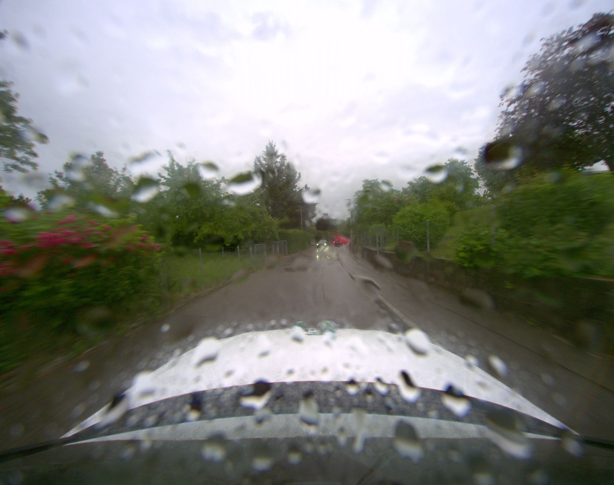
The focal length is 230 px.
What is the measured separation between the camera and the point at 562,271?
3189 mm

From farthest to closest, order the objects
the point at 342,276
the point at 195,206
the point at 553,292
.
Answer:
1. the point at 195,206
2. the point at 342,276
3. the point at 553,292

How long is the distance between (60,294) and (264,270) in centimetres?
897

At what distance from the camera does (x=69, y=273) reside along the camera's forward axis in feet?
10.4

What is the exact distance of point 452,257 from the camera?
5151 mm

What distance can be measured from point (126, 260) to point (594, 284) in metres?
6.63

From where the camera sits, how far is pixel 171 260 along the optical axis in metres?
5.35

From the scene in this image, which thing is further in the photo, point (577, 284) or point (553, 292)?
point (553, 292)

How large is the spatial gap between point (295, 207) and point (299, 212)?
144cm

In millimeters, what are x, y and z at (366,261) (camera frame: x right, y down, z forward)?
(3401, 1216, 14205)

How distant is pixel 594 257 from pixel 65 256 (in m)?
7.05

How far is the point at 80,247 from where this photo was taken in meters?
3.12

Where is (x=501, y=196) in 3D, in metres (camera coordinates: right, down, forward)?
(4.13, -0.96, 4.99)

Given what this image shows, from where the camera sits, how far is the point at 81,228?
314 centimetres

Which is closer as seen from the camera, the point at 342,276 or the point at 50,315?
the point at 50,315

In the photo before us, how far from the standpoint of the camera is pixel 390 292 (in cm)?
596

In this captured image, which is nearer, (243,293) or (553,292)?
(553,292)

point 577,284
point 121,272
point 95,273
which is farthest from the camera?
point 121,272

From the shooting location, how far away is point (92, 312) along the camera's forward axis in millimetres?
3559

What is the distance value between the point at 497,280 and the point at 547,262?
1028mm

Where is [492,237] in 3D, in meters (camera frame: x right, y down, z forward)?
(3.50, -0.07, 4.43)

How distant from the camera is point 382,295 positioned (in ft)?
19.1

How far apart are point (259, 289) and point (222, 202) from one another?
12.3m
